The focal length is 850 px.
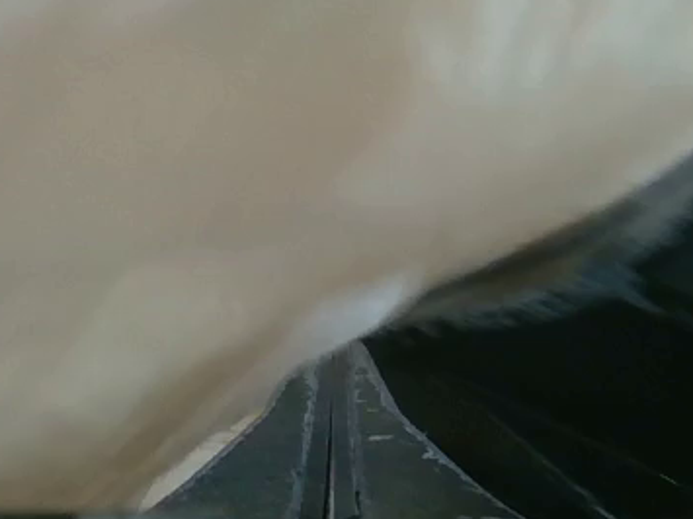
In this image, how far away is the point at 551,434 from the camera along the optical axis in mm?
121

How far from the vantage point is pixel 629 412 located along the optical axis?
0.109m

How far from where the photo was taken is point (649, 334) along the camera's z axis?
0.100m

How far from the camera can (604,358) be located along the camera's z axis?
0.107 meters

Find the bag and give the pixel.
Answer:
(90, 141)

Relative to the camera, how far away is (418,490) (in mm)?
86

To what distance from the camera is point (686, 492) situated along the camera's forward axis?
107mm

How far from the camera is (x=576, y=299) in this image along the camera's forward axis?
0.344 ft

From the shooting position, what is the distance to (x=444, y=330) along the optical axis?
0.410ft
